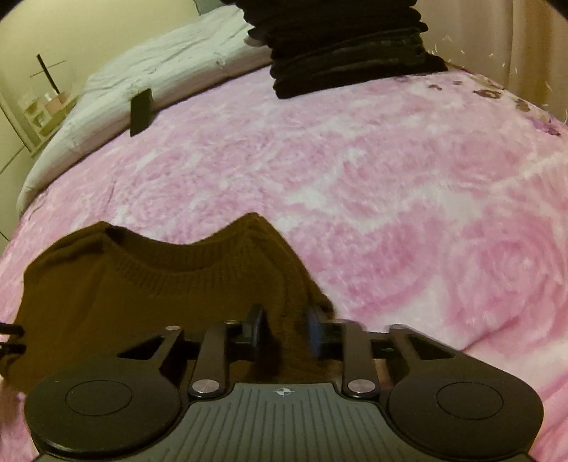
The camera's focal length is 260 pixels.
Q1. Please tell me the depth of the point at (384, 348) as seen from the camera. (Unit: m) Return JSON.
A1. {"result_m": 0.083}

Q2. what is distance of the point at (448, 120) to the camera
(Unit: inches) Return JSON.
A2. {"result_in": 11.5}

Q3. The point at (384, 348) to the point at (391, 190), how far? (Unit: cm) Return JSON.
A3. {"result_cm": 19.9}

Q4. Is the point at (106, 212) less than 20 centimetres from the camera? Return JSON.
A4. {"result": false}

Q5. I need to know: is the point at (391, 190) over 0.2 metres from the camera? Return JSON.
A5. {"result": true}

